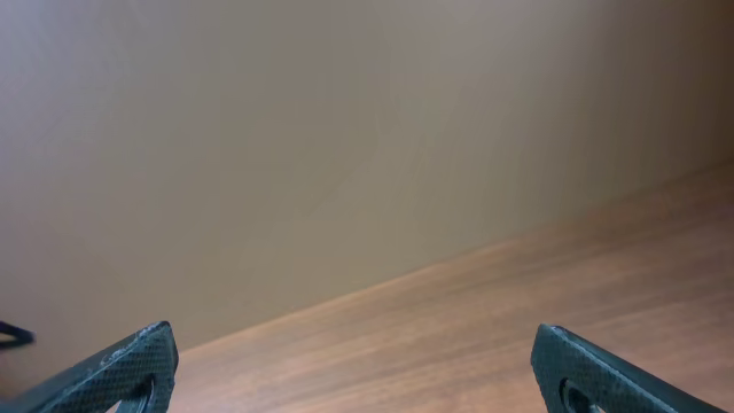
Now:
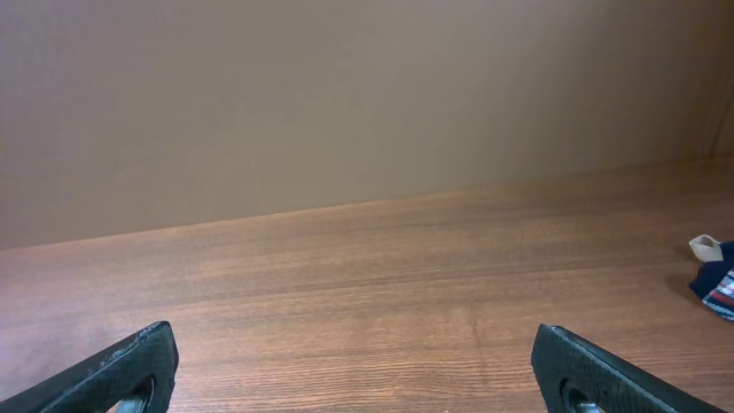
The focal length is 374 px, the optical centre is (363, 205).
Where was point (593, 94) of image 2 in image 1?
[615, 124]
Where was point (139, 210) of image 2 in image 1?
[220, 318]
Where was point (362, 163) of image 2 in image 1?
[410, 236]
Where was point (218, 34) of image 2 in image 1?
[262, 157]
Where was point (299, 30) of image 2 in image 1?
[329, 137]
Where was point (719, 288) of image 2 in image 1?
out of view
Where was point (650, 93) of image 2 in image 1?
[673, 109]
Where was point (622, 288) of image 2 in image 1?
[700, 324]
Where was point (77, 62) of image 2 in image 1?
[154, 206]
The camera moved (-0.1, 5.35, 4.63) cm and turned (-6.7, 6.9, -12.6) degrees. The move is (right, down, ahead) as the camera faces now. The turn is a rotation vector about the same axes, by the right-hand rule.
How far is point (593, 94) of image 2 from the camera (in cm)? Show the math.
Same point in image 1: (615, 124)
Lens distortion: small
Corrected for the turn = (615, 124) rotated by (6.7, -6.9, 12.6) degrees = (574, 135)
Disparity in y = 135 - 94 = 41 px
Pixels from centre = 135 - 205 = -70 px
Depth = (focal length * move down - pixels from centre * move ahead) / disparity = (374 * 5.35 - (-70) * 4.63) / 41 = (2000.9 - (-324.1)) / 41 = 2325 / 41 = 56.7 cm
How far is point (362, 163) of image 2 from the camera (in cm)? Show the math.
Same point in image 1: (410, 236)
Lens distortion: small
Corrected for the turn = (410, 236) rotated by (6.7, -6.9, 12.6) degrees = (362, 197)
Disparity in y = 197 - 163 = 34 px
Pixels from centre = 197 - 205 = -8 px
Depth = (focal length * move down - pixels from centre * move ahead) / disparity = (374 * 5.35 - (-8) * 4.63) / 34 = (2000.9 - (-37.04)) / 34 = 2037.94 / 34 = 59.9 cm
